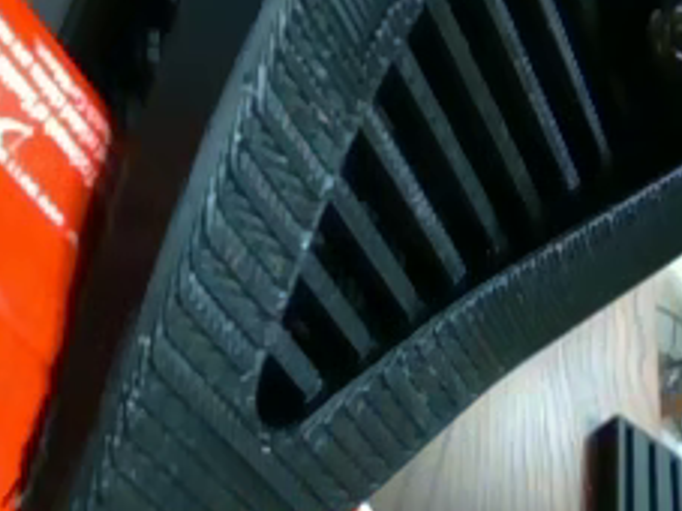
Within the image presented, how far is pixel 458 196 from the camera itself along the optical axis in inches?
2.92

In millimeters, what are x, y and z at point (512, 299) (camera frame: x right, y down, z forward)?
(14, 4, 80)

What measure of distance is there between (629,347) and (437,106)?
75.1 cm

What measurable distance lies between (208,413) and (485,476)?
0.546m

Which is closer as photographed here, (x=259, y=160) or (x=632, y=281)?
(x=259, y=160)

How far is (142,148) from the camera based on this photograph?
0.058m

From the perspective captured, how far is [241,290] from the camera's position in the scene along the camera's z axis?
6.1 centimetres

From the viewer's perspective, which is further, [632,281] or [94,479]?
[632,281]

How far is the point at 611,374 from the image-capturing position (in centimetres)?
74.4

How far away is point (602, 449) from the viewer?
656 mm

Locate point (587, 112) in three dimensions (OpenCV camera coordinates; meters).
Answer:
(0.020, -0.012, 0.080)

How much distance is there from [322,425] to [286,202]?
16 mm

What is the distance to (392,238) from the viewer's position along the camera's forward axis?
72 mm

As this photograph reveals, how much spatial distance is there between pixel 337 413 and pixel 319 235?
13 millimetres

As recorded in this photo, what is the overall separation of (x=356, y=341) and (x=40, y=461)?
0.024 m

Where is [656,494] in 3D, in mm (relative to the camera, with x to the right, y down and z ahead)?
(200, 153, 631)

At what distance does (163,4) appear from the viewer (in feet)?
0.233

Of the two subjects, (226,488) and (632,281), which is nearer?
(226,488)

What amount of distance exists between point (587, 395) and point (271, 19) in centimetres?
68.1

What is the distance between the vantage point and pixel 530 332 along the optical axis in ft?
0.270

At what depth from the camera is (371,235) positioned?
0.069 meters
